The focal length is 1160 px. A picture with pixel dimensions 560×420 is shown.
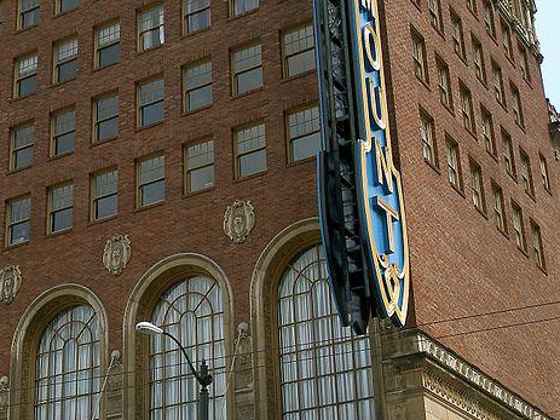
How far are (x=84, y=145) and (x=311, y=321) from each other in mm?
13060

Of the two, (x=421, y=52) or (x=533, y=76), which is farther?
(x=533, y=76)

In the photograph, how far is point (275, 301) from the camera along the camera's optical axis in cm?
3885

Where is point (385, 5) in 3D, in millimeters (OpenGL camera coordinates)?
(3744, 7315, -41953)

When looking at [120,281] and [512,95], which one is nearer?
[120,281]

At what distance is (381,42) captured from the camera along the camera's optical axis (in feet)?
133

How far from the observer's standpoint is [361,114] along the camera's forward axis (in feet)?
119

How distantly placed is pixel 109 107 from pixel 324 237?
48.7 feet

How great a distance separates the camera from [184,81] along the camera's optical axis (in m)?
44.4

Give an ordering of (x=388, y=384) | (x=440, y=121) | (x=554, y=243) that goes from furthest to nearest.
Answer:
(x=554, y=243) → (x=440, y=121) → (x=388, y=384)

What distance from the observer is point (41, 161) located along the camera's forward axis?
1831 inches

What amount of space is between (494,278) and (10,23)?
23.6 meters

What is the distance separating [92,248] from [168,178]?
4.06 metres

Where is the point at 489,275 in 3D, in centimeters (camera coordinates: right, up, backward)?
(784, -246, -4464)

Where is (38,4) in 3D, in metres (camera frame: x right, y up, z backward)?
(-10.65, 9.08, -50.49)

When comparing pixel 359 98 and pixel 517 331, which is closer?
pixel 359 98

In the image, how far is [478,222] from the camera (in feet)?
149

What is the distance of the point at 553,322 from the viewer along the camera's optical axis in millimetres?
50945

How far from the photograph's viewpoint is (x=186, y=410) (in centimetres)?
3892

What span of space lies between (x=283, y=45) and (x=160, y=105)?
18.6 ft

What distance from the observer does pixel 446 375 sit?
36531mm

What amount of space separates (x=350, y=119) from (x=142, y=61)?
1241 cm

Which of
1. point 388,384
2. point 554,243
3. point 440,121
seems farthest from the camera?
point 554,243
